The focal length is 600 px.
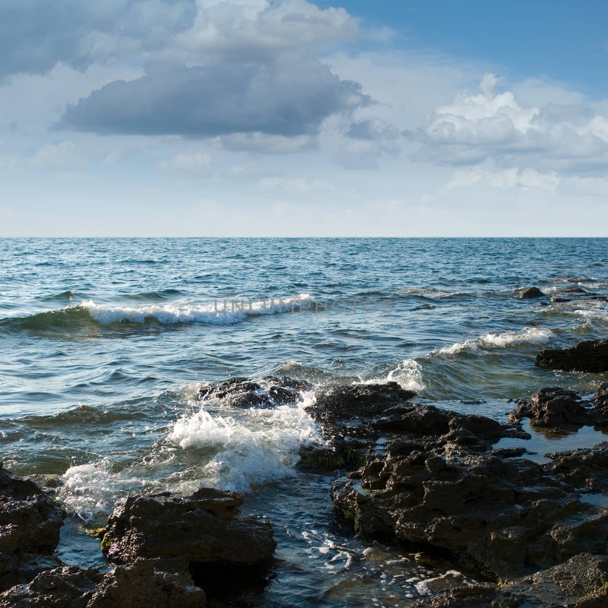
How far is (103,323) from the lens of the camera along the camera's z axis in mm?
19247

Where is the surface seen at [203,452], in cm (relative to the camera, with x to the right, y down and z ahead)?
(-131, 194, 785)

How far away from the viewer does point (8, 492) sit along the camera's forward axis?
231 inches

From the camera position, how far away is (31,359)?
13997 mm

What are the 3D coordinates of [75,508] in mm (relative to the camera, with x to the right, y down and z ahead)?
(-2354, 2107, 6199)

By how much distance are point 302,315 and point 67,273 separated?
1953 cm

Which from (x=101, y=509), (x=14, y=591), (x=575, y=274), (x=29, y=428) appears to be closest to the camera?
(x=14, y=591)

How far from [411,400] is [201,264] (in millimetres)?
37457

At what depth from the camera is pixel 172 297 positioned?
26.4 m

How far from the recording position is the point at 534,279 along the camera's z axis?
1435 inches

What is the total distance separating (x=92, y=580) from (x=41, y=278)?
30709mm

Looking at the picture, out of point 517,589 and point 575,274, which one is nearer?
point 517,589

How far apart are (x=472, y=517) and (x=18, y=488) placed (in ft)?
14.4

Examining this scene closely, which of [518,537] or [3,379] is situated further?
[3,379]

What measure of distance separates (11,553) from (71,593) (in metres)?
0.95

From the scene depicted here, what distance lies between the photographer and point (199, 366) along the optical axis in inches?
527

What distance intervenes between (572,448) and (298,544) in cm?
421

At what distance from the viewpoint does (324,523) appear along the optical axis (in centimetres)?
600

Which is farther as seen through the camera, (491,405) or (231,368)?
(231,368)

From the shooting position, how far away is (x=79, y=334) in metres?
17.6

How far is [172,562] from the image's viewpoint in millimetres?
4832

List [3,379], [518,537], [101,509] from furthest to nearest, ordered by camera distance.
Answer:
[3,379], [101,509], [518,537]

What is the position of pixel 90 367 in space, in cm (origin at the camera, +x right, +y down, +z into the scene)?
(-469, 140, 1323)
